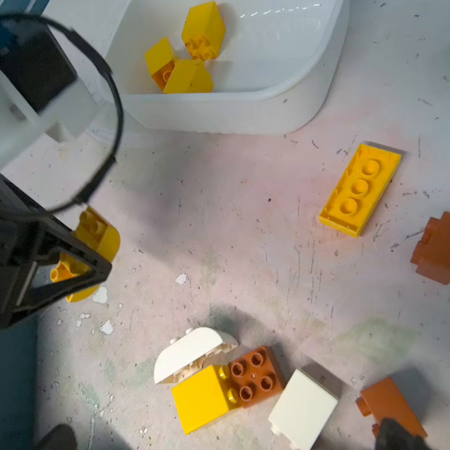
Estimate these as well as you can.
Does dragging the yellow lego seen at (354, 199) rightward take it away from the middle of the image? yes
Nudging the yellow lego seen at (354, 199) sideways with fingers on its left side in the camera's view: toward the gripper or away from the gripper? away from the gripper
